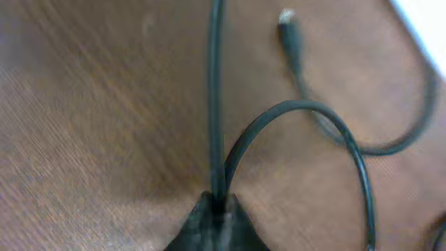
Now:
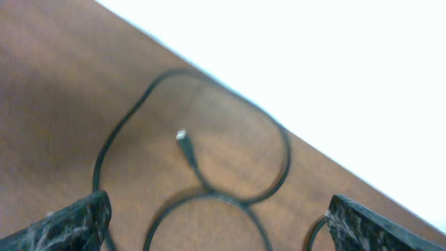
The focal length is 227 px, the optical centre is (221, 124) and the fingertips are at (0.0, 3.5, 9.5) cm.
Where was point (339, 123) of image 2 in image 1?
out of view
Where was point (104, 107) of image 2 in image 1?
out of view
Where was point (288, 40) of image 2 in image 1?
out of view
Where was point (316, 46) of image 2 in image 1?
out of view
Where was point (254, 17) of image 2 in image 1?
out of view
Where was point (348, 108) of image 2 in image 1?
out of view
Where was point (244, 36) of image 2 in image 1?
out of view
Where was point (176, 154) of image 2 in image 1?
[272, 44]
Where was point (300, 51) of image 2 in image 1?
out of view
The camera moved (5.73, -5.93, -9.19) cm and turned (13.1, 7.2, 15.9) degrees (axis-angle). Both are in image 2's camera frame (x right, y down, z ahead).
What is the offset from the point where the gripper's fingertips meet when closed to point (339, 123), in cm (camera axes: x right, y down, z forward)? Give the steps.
Same point in image 1: out of view, so can't triangulate
Depth by eye ≈ 29.7 cm
Right of the camera ≈ 15.6 cm
Down from the camera ≈ -0.1 cm
From the fingertips = (right, down, depth) - fingertips = (15.6, -0.1, 29.7) - (0.0, 3.5, 9.5) = (15.6, -3.6, 20.2) cm
Between the fingers? no
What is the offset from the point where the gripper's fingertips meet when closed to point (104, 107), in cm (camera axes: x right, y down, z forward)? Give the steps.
Same point in image 1: out of view, so can't triangulate
Depth by eye ≈ 26.9 cm
Right of the camera ≈ -14.0 cm
Down from the camera ≈ -2.1 cm
From the fingertips = (right, down, depth) - fingertips = (-14.0, -2.1, 26.9) - (0.0, 3.5, 9.5) = (-14.0, -5.6, 17.4) cm
Between the fingers? no
